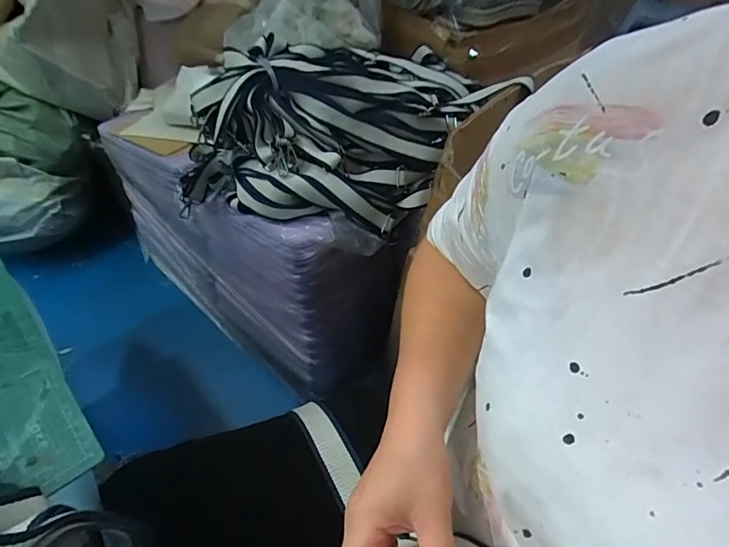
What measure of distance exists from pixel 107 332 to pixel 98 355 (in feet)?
1.316

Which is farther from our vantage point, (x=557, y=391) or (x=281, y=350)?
(x=281, y=350)

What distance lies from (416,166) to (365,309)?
1.122 feet

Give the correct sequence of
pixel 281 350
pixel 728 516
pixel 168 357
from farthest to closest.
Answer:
pixel 168 357, pixel 281 350, pixel 728 516

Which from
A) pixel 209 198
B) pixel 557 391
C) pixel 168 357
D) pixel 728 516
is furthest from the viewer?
pixel 168 357

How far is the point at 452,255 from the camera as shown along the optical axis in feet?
1.315

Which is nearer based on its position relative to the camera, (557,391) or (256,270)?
(557,391)

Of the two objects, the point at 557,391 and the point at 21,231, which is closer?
the point at 557,391

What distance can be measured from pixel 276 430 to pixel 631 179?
46.2cm

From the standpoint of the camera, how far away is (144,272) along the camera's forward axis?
1.456 metres

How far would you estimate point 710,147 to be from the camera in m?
0.192

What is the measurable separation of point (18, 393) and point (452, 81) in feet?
2.913

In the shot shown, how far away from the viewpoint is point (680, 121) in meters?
0.202

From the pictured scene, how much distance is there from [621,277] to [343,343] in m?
0.824

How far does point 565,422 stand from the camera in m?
0.226

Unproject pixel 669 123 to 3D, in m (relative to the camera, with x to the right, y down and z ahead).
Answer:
(0.138, -0.068, 0.205)

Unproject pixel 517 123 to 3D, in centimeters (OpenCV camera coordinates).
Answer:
(9.7, -9.5, 28.8)

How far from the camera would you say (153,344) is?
1204 millimetres

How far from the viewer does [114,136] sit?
43.73 inches

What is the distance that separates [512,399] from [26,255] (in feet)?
4.958

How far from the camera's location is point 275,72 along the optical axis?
769mm

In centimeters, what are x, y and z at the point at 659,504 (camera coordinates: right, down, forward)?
(12.9, 10.1, 19.8)

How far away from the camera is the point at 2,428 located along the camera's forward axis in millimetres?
334
